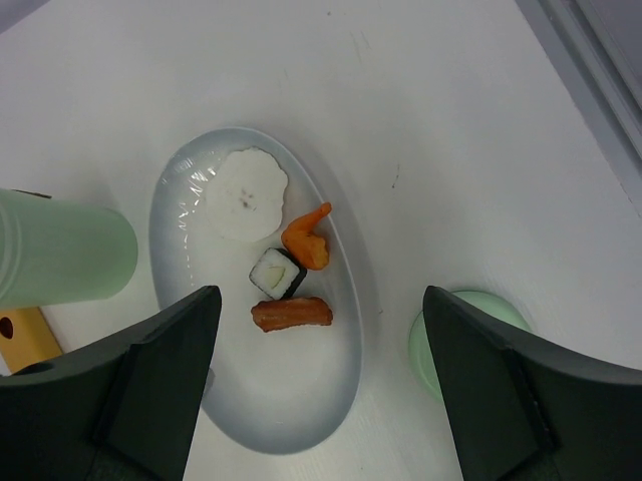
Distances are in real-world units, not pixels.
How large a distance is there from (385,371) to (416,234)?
0.133 m

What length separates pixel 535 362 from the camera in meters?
0.076

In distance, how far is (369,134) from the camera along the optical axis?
0.391 m

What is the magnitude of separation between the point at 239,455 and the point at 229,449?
12 millimetres

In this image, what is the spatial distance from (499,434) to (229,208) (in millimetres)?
345

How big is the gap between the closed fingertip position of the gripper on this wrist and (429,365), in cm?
23.5

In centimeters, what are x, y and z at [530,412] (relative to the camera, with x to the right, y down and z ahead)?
(3.9, 3.2, 7.3)

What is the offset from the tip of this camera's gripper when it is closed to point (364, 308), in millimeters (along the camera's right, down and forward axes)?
(40, 42, 232)

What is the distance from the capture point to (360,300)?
1.255 feet

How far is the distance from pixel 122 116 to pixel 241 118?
150mm

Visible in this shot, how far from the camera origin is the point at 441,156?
1.230 feet

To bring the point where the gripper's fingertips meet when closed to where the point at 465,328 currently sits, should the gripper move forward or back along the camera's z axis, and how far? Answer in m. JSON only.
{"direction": "back", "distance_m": 0.044}

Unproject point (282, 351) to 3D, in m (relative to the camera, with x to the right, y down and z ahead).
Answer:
(-0.042, 0.105, 0.389)

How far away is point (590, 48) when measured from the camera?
362 mm

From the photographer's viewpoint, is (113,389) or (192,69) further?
(192,69)

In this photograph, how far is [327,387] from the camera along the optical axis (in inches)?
14.58

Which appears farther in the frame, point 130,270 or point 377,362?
point 130,270

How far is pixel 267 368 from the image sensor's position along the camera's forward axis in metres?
0.391

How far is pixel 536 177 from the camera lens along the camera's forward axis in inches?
14.01

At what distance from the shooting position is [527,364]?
0.076 metres

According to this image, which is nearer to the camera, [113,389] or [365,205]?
[113,389]

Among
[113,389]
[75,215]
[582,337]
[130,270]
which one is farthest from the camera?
[130,270]

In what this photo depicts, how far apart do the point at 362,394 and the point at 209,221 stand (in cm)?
23.2

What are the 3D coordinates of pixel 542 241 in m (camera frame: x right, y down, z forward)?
(0.196, -0.003, 0.352)

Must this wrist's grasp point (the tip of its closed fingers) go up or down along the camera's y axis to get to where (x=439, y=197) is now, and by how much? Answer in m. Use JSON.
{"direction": "up", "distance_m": 0.064}

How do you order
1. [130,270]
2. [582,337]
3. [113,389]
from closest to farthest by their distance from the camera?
1. [113,389]
2. [582,337]
3. [130,270]

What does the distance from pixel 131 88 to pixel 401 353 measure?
1.379ft
